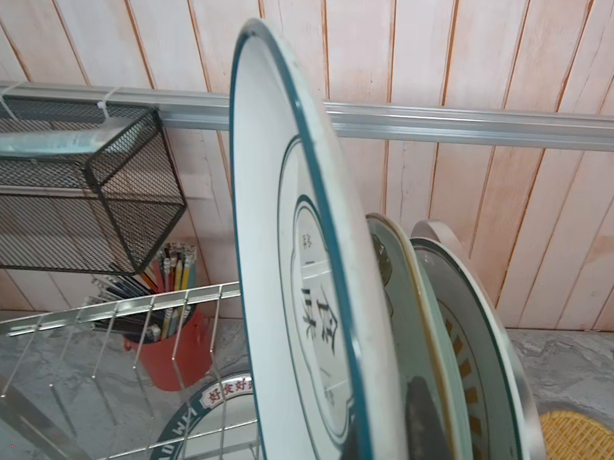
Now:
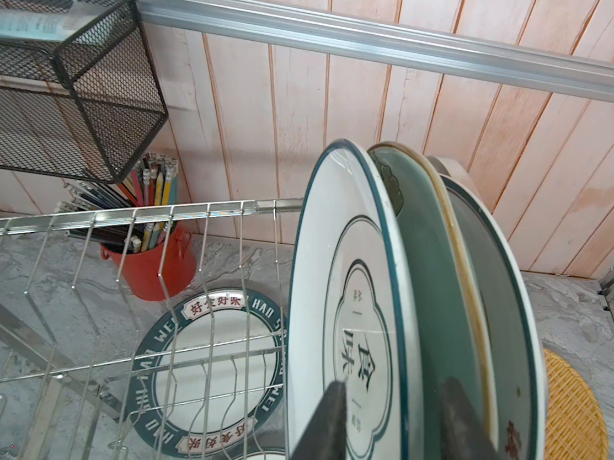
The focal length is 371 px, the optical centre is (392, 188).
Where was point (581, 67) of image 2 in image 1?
[568, 122]
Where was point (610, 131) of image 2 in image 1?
[611, 178]
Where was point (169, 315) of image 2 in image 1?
[187, 405]
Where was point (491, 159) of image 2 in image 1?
[496, 216]
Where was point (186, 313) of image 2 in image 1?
[205, 401]
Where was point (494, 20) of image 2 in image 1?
[478, 90]
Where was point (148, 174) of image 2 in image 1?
[169, 262]
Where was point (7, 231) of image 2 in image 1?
[39, 327]
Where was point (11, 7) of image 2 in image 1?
[54, 128]
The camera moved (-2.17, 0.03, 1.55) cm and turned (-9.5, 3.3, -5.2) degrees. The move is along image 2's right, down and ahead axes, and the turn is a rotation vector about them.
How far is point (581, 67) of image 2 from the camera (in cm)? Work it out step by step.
Same point in image 1: (568, 122)
Lens distortion: small, but non-square pixels can throw off triangulation
Estimated depth: about 41.0 cm
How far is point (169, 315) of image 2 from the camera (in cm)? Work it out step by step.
Same point in image 1: (187, 405)
Lens distortion: small, but non-square pixels can throw off triangulation
Estimated depth: about 51.7 cm
